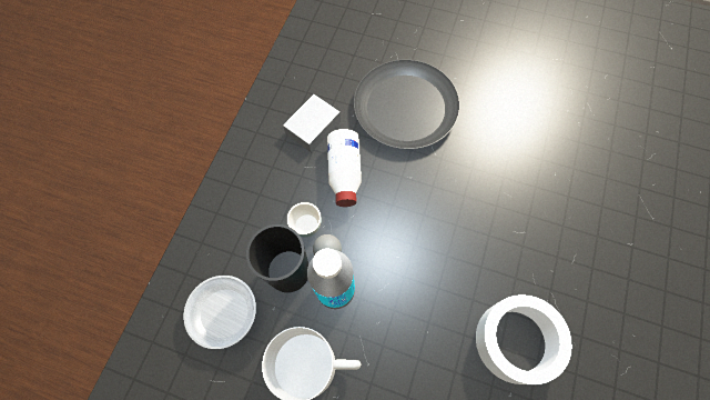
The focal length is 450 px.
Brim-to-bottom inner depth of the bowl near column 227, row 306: 19 millimeters
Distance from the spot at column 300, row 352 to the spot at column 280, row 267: 117 millimeters
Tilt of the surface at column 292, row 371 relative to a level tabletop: 0°
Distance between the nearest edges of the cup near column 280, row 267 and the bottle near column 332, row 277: 9 millimeters
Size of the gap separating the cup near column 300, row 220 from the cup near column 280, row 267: 16 millimeters
